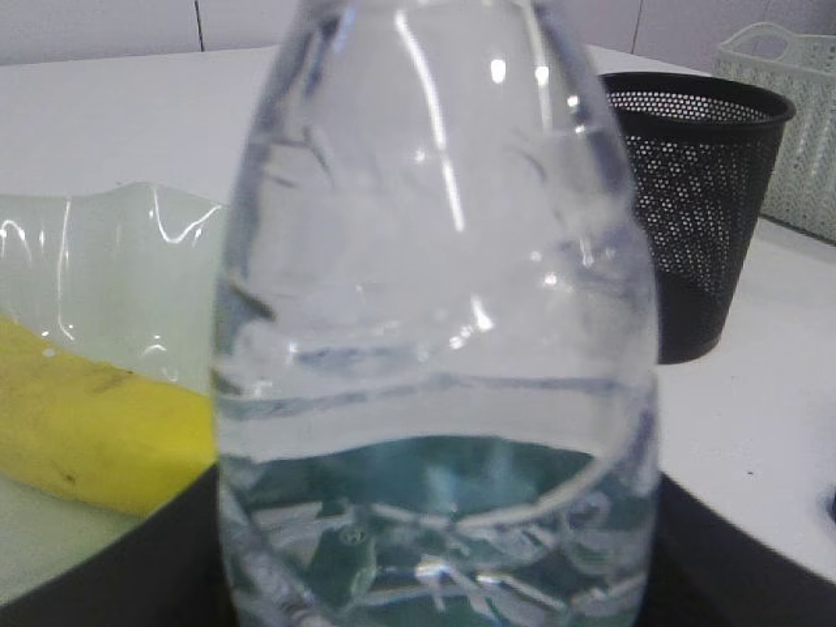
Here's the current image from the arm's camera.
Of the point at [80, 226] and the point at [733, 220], the point at [80, 226] is lower.
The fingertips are 2.7 inches off the tabletop.
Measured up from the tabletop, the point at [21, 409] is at 1.3 inches.
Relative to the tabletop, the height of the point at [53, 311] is 0.6 inches.
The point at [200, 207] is 2.0 inches above the tabletop.
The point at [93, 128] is 0.0 inches above the tabletop.
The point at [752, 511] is 0.0 inches above the tabletop.
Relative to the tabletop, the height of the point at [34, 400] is 1.4 inches.
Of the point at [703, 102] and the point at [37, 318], the point at [37, 318] is lower.
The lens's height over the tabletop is 6.2 inches.
